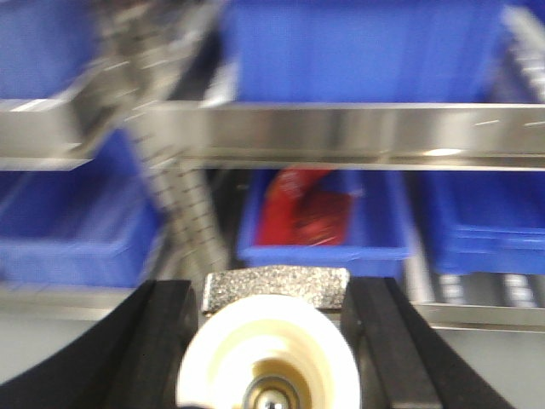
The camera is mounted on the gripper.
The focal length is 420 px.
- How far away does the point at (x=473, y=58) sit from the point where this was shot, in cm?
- 53.0 centimeters
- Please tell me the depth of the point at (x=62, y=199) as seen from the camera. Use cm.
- 109.4 centimeters
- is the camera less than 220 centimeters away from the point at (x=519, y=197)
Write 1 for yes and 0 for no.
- 1
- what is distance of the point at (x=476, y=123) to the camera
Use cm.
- 56.5 centimeters
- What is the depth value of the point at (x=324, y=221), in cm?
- 100.2 centimeters
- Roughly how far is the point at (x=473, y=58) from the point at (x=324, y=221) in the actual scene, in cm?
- 54.4 centimeters
